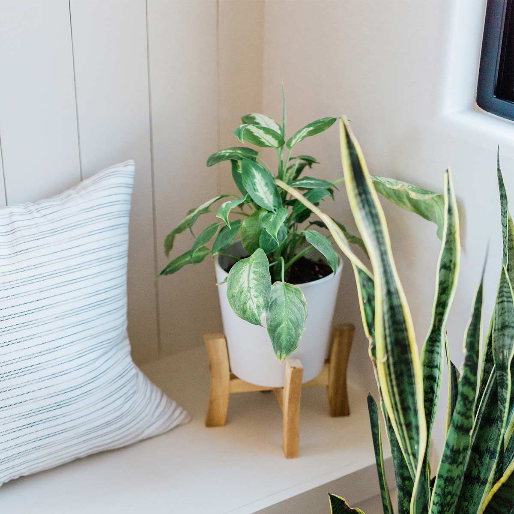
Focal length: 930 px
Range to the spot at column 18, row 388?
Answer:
Close to 48.2 in.
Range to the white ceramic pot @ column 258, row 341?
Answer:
Close to 50.4 in.
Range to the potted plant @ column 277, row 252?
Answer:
Close to 50.4 in.
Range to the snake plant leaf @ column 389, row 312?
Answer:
Close to 37.7 in.
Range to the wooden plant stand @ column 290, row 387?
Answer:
Close to 50.8 in.
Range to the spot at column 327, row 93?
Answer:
Close to 53.9 in.
